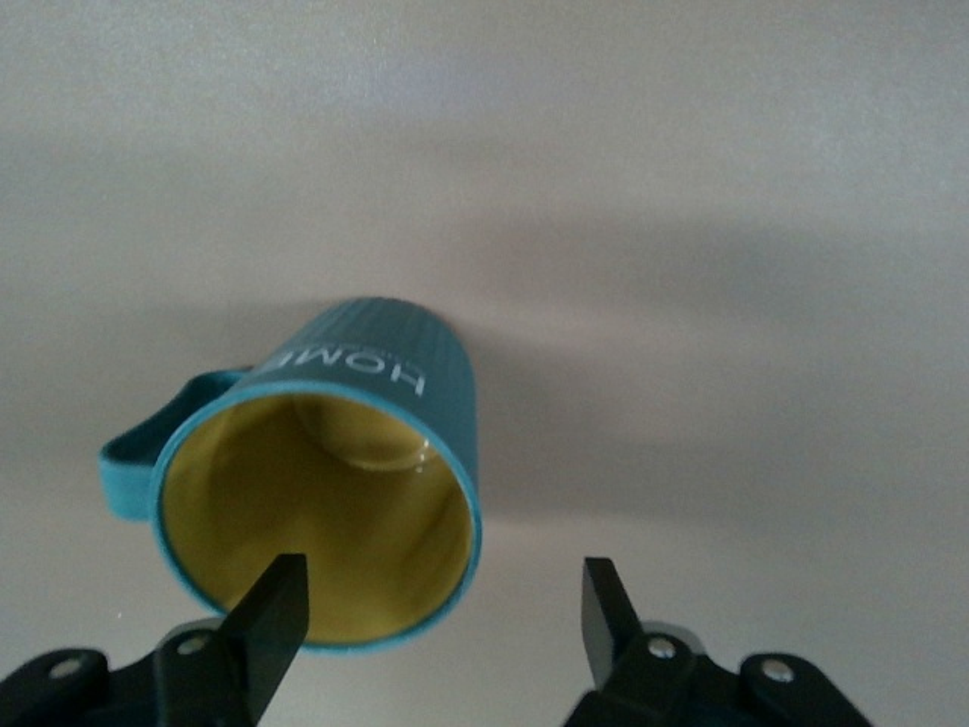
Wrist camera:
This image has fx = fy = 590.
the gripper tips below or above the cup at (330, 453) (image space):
below
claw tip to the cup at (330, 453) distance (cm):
10
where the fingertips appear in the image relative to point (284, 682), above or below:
above
